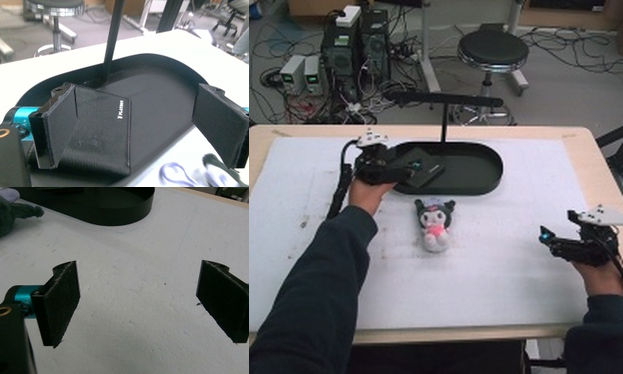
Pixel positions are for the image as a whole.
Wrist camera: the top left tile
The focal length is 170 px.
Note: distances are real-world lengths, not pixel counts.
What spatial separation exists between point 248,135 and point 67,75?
0.207 m

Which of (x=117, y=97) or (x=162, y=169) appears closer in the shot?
(x=162, y=169)

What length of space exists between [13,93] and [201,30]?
9.437 feet

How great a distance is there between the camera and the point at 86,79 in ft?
0.840

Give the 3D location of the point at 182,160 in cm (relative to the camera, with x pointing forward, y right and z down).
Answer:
(20.5, 7.0, 8.0)

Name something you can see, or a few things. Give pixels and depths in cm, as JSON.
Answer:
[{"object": "black fabric wallet", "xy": [106, 131], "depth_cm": 19.3}]

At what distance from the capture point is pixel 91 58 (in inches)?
13.53

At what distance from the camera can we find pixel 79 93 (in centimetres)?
22.3

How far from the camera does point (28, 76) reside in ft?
0.835

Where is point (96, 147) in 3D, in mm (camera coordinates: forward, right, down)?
(176, -29, 57)

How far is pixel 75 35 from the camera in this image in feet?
5.185

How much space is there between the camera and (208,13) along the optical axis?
11.560 feet

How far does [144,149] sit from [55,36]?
3.437 ft

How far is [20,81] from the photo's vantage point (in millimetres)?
241

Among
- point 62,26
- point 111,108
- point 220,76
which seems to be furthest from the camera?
point 62,26

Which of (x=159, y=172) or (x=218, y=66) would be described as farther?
(x=218, y=66)

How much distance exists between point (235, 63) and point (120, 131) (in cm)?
41.3

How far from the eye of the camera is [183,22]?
279.3cm
